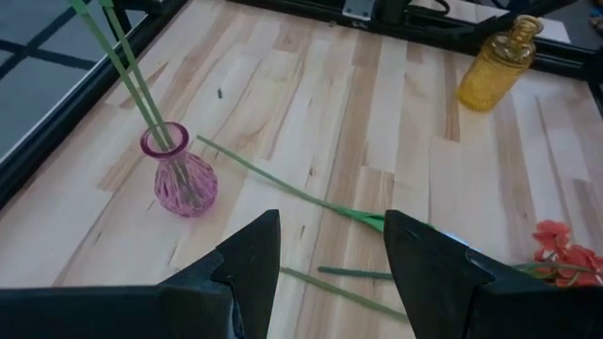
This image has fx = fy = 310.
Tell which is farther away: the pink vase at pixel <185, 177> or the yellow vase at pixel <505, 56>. The yellow vase.
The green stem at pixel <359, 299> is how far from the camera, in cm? 29.8cm.
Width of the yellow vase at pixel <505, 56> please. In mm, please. 62mm.
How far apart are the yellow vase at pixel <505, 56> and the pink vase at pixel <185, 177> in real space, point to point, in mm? 420mm.
